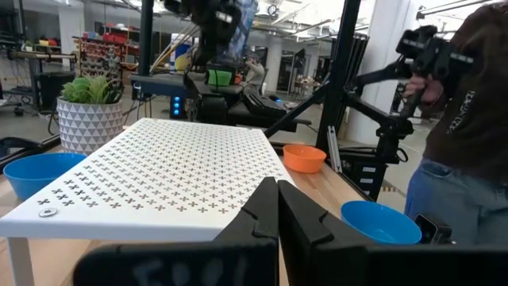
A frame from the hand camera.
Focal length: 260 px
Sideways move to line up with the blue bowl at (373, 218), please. 19.7 cm right
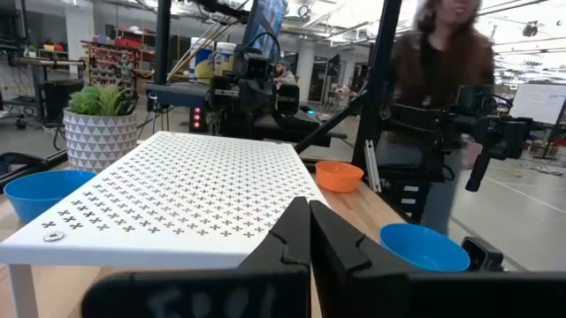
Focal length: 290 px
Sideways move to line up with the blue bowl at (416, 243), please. 19.7 cm right
